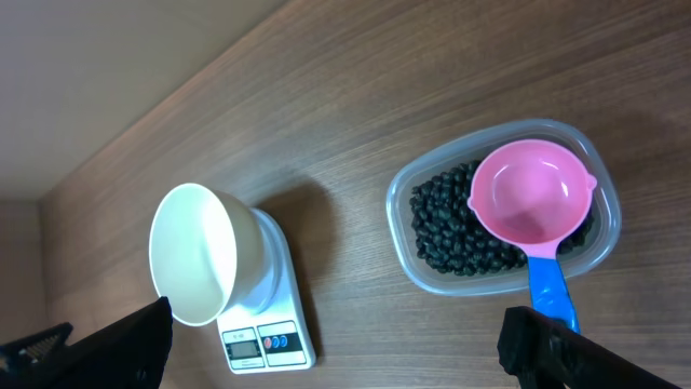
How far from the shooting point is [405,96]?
384mm

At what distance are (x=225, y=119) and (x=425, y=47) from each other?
0.320 metres

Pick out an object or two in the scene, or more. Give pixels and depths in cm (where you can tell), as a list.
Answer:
- clear plastic tub (402, 240)
- white bowl (197, 253): 47.5 cm
- pink scoop (527, 195): 26.5 cm
- white scale (270, 337): 44.8 cm

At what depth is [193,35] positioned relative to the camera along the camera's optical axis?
1.659 feet

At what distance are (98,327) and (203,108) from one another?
1.758ft

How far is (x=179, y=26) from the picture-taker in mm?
484

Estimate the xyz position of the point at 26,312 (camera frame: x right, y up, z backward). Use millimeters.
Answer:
(-767, -289, -842)

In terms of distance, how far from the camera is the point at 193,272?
1.544 ft

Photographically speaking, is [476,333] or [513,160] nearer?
[513,160]

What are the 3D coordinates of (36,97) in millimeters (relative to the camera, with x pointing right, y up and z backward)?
(-483, 152, -548)

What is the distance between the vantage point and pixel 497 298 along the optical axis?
0.328 m

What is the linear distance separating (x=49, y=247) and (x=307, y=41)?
34.82 inches

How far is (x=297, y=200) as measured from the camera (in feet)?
1.504

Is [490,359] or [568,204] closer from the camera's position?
[568,204]

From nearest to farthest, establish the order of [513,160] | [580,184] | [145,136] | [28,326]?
[580,184]
[513,160]
[145,136]
[28,326]

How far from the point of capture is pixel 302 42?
18.24 inches

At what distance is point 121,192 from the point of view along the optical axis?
2.290ft

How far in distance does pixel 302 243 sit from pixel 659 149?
362 mm
